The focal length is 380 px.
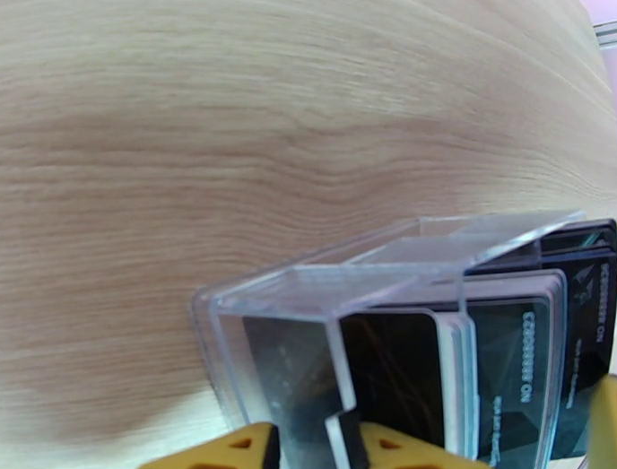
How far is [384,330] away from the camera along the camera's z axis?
8.2 cm

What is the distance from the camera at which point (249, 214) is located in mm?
110

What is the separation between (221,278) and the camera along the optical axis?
0.106 meters

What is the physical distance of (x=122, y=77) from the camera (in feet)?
0.294

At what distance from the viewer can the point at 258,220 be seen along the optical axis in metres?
0.112

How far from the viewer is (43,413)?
0.251ft

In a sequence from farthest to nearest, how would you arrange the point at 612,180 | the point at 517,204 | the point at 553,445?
the point at 612,180
the point at 517,204
the point at 553,445

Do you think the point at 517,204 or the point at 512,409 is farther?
the point at 517,204

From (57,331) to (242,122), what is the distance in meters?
0.081

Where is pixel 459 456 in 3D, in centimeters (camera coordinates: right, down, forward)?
(3.3, 4.8, 6.6)

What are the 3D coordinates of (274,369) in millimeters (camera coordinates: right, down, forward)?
(-9, 37, 99)

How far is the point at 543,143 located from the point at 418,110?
0.129 m

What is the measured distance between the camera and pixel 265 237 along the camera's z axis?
113 mm

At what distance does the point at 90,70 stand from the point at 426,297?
0.356 ft

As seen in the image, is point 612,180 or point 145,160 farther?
point 612,180

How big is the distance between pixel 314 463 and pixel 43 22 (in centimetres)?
15.3

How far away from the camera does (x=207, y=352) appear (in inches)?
4.06

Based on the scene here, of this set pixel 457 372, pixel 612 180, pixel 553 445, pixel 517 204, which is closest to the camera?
pixel 457 372

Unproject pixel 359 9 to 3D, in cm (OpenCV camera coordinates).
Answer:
(2.0, -9.1, 13.1)

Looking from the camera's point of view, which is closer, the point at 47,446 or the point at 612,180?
the point at 47,446

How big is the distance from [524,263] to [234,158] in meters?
0.090

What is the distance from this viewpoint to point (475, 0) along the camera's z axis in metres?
0.177

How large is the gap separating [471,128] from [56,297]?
7.12 inches
